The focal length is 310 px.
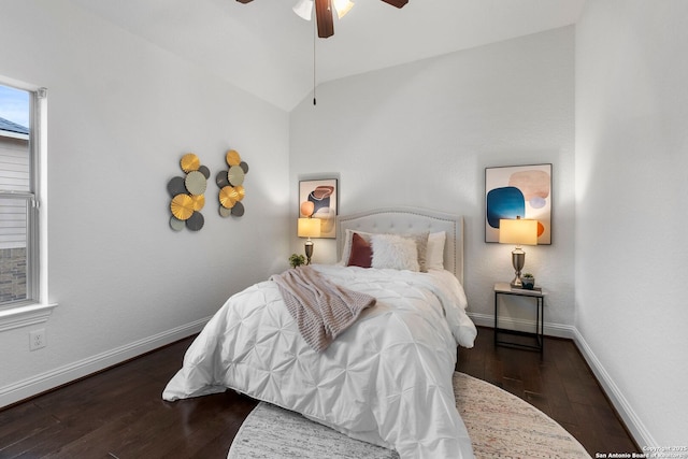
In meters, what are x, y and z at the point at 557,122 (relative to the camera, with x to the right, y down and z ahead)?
(2.16, -1.09, 3.09)

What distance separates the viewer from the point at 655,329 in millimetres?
1474

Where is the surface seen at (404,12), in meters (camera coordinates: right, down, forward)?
(0.58, -2.09, 2.94)

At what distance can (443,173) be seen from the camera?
3.60m

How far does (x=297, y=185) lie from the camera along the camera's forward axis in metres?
4.47

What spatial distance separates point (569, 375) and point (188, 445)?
2.66m

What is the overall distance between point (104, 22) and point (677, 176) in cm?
379

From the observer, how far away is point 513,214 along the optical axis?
322cm

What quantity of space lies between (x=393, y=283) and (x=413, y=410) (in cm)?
105

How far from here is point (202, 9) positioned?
2.70 m

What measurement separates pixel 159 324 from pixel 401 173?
308 centimetres

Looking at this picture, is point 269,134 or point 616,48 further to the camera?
point 269,134

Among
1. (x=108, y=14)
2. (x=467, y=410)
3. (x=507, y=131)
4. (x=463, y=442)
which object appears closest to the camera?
(x=463, y=442)

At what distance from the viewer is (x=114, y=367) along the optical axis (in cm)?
250

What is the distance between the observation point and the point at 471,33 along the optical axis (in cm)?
323

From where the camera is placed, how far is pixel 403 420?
4.70ft

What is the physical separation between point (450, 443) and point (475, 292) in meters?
2.37

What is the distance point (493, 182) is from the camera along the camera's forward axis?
330 cm

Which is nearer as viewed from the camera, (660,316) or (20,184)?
(660,316)

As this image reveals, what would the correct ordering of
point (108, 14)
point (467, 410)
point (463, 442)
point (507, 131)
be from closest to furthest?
point (463, 442)
point (467, 410)
point (108, 14)
point (507, 131)

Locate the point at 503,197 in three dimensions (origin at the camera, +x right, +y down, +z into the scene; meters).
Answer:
(1.70, -0.34, 3.26)

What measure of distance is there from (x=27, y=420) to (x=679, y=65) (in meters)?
3.83

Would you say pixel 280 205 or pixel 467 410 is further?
pixel 280 205
